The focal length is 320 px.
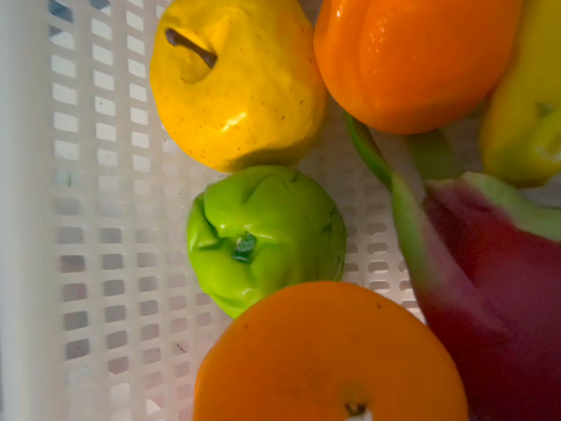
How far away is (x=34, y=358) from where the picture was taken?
12.7 cm

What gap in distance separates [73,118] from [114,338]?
0.287ft

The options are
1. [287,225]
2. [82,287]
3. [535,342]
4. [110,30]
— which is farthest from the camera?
[110,30]

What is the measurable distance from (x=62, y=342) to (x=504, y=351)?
153mm

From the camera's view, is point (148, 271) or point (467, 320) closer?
point (467, 320)

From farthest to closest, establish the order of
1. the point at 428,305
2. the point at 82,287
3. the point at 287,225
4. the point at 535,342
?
the point at 82,287, the point at 287,225, the point at 428,305, the point at 535,342

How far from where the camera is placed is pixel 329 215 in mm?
138

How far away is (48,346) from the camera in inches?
5.11

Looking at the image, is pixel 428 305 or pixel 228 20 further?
pixel 228 20

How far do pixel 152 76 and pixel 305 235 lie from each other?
9.0 centimetres

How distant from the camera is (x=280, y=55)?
129 millimetres

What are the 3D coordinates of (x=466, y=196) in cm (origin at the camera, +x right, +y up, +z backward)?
(6.0, 0.4, -9.6)

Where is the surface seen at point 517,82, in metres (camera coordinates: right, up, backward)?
(0.076, 0.038, -0.098)

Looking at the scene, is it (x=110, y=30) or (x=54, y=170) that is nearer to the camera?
(x=54, y=170)

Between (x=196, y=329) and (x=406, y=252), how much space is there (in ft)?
0.401

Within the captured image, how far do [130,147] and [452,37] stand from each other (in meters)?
0.136

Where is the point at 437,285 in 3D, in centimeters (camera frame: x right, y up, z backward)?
(4.7, -2.1, -8.9)

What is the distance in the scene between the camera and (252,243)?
12.5 cm

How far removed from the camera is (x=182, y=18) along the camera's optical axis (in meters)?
0.141

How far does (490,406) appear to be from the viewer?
0.072 metres

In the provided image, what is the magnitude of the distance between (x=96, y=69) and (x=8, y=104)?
3.4cm

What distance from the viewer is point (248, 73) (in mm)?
128

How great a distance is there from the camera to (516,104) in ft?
0.319
